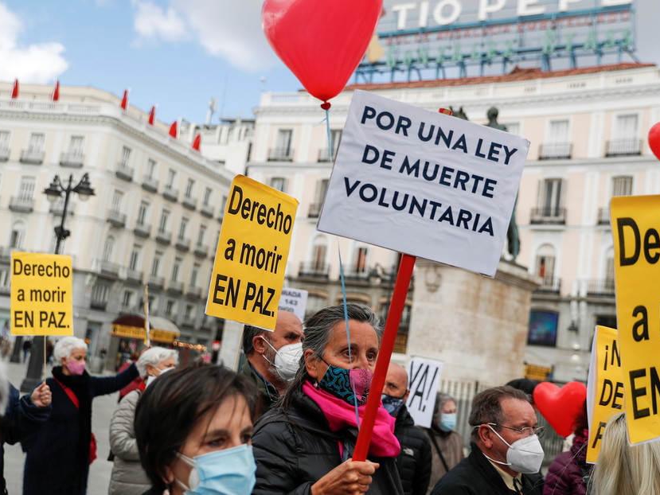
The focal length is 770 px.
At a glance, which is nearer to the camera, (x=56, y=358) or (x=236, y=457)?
(x=236, y=457)

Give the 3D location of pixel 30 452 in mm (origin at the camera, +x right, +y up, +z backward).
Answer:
(-1963, -1345, -5100)

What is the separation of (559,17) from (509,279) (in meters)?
30.1

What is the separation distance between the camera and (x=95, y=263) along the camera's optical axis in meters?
44.2

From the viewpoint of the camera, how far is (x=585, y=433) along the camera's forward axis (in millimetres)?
4824

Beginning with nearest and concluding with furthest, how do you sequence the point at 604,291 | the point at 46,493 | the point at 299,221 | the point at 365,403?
the point at 365,403 → the point at 46,493 → the point at 604,291 → the point at 299,221

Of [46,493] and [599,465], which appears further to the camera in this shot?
[46,493]

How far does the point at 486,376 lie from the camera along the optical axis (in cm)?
1203

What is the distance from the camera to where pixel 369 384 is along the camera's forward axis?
119 inches

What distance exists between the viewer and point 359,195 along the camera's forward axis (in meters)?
2.98

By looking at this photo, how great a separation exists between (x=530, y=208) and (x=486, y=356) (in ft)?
83.6

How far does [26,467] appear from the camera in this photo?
203 inches

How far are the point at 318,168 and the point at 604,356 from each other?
122 feet

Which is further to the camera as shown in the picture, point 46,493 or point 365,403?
point 46,493

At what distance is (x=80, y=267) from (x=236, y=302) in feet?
133

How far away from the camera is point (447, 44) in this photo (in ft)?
138

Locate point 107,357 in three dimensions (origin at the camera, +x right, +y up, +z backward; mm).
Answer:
(-12542, -6205, -43696)

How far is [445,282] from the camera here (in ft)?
38.8

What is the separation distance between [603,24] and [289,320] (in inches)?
1487

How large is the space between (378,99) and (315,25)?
0.98m

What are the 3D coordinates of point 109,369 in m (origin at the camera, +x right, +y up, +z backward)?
(-12.54, -6.95, -44.17)

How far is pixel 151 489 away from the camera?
226cm

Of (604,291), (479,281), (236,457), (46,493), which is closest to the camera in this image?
(236,457)
